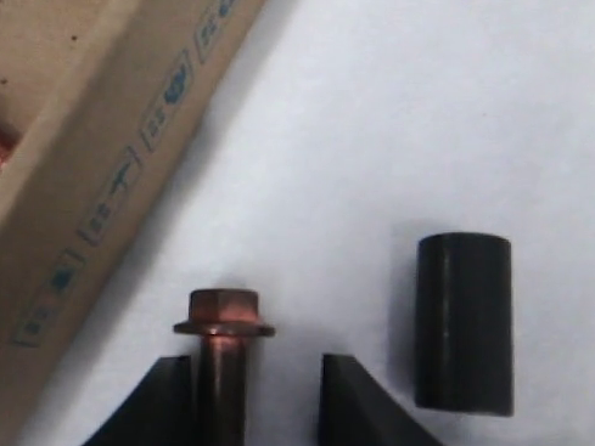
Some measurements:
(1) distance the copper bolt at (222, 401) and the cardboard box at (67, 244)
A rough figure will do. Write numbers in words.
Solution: four centimetres
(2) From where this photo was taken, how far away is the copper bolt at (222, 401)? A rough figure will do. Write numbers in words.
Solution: eleven centimetres
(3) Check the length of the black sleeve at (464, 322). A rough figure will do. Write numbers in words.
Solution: three centimetres
